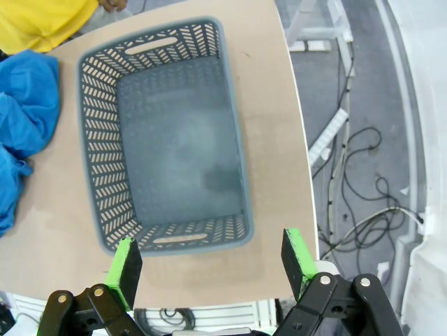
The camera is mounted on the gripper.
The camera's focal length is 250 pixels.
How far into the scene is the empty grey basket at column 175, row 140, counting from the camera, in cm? 43.1
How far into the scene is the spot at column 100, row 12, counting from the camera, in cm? 56.6
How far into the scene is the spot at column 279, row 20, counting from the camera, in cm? 40.0
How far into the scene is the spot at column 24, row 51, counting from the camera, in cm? 36.3
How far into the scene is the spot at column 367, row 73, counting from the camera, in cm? 120.8
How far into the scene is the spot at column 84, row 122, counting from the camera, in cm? 32.0
